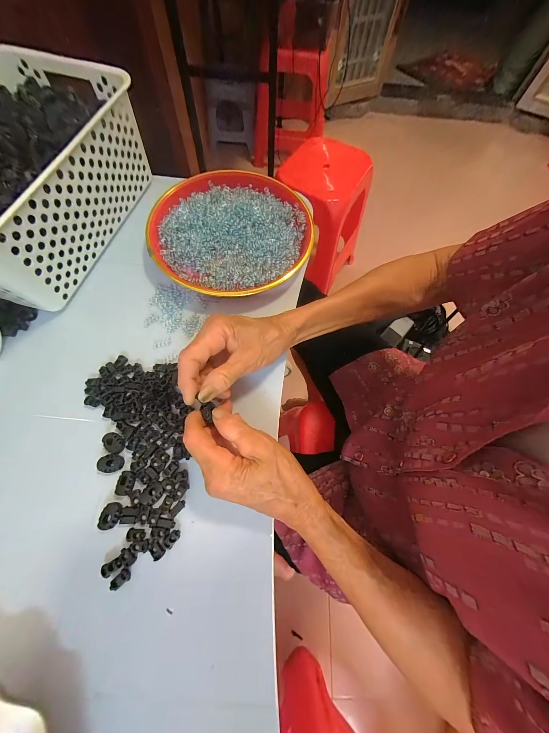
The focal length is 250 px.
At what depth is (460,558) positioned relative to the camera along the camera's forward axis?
18.7 centimetres

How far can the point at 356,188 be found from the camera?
0.836 metres

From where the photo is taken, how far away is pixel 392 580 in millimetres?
220

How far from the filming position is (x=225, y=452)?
21.2cm

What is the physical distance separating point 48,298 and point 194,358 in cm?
21.6

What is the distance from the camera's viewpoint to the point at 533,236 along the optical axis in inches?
8.34

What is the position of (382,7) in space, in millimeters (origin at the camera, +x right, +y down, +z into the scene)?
(520, -1725, 1222)

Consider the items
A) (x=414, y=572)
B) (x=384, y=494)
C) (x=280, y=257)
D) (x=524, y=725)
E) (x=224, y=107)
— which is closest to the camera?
(x=524, y=725)

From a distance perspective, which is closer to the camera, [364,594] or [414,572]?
[364,594]

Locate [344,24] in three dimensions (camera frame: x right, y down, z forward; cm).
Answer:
(31.3, -151.8, 112.7)

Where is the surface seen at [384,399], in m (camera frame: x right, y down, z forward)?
(0.169, 0.051, 0.388)

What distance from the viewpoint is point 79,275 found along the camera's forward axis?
12.67 inches

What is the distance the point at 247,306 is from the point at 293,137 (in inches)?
68.90

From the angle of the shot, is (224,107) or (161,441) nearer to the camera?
(161,441)

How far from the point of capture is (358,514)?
328mm

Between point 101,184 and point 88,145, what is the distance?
37mm

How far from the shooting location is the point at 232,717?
358 mm

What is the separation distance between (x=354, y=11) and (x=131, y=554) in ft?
6.481

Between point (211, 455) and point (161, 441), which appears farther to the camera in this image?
point (161, 441)

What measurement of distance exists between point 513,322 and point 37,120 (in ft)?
1.832

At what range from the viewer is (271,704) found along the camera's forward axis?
1.266ft

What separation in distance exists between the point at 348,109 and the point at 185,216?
2159 millimetres

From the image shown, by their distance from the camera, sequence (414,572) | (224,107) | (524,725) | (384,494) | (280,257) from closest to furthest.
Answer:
1. (524,725)
2. (414,572)
3. (384,494)
4. (280,257)
5. (224,107)
